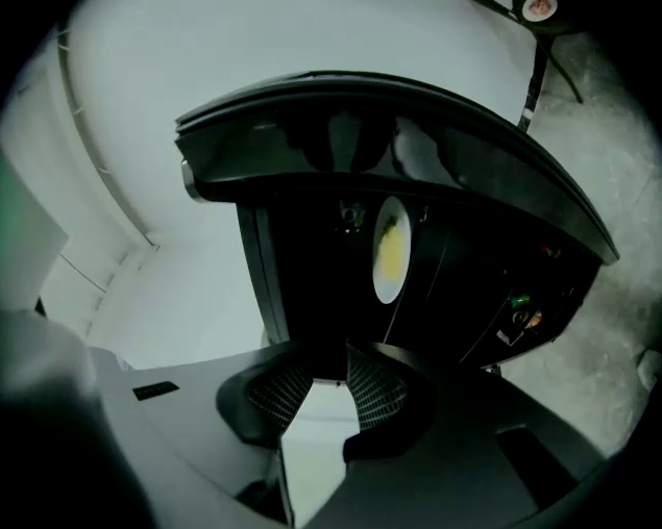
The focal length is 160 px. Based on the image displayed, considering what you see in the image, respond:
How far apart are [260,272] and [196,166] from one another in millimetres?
111

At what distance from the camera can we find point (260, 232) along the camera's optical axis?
13.6cm

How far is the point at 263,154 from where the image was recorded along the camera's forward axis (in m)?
0.066

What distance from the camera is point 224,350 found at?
0.634m

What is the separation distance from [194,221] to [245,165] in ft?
4.059

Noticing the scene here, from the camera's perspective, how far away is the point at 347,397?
1.781 feet

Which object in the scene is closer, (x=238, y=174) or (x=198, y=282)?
(x=238, y=174)

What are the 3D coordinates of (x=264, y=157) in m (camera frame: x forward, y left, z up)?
(0.067, 0.034, 0.054)

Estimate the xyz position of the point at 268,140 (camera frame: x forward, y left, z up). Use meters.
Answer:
(0.059, 0.029, 0.058)

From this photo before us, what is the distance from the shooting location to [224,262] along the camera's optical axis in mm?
913

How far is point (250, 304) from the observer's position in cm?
76.3

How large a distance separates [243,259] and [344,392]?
90.9 cm

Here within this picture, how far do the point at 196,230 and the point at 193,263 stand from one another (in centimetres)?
24.5

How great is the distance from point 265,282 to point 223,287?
0.874 metres

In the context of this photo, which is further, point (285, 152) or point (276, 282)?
point (276, 282)

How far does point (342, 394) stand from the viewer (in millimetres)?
552

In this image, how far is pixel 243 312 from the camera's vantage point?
0.740m

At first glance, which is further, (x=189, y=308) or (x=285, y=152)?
(x=189, y=308)

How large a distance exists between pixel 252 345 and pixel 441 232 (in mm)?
860

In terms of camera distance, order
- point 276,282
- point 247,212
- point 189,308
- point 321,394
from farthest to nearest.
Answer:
1. point 189,308
2. point 321,394
3. point 276,282
4. point 247,212

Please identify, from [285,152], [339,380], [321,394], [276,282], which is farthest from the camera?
[321,394]

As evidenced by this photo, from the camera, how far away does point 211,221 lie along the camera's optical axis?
34.56 inches

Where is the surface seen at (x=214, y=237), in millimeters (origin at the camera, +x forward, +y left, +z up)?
(977, 843, 191)
